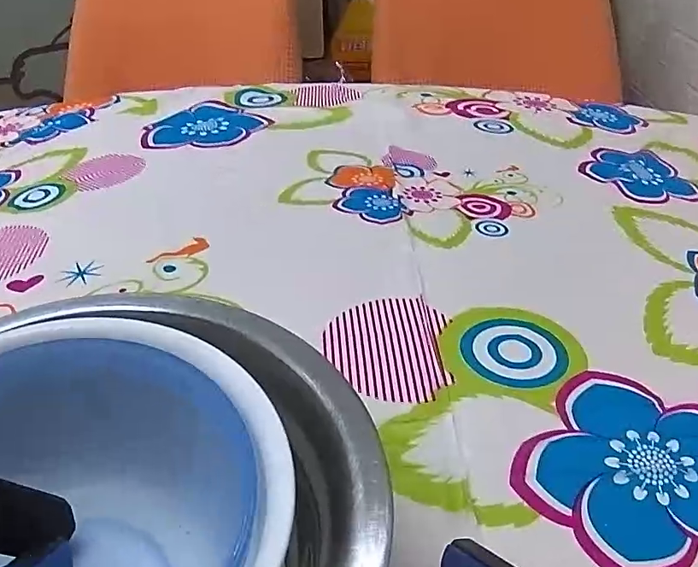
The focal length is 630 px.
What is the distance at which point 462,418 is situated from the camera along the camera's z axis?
0.649ft

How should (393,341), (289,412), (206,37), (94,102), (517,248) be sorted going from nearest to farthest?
(289,412) < (393,341) < (517,248) < (94,102) < (206,37)

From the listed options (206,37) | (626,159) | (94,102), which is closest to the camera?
(626,159)

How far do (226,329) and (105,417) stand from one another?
3.6cm

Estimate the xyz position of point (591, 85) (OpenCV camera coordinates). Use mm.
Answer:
(363, -302, 874)

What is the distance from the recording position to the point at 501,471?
7.06 inches

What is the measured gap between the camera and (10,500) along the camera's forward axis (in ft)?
0.380

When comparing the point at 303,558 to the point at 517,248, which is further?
the point at 517,248

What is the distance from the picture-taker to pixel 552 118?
450 millimetres

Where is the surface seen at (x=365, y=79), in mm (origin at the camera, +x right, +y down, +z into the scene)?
(39, -399, 1209)

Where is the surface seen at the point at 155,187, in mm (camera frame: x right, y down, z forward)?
(-106, -56, 344)

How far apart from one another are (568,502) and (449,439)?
0.137 ft

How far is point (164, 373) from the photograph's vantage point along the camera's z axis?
13.5 centimetres

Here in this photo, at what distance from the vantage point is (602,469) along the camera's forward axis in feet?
0.590

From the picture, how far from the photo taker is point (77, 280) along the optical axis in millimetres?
266

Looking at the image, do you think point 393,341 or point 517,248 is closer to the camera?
point 393,341

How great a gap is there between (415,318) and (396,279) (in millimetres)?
26

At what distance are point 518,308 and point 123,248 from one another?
0.178 metres

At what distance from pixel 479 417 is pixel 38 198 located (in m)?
0.280

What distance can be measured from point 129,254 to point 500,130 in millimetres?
261

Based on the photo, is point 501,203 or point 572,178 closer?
point 501,203

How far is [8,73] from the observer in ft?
4.643

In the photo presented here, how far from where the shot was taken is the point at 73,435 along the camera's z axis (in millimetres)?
141
